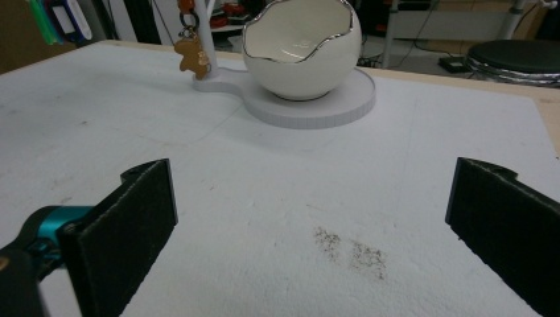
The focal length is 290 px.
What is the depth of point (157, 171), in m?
0.08
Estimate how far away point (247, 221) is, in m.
0.22
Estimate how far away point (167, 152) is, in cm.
29.5
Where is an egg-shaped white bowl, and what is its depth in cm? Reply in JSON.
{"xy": [301, 36], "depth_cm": 36.4}
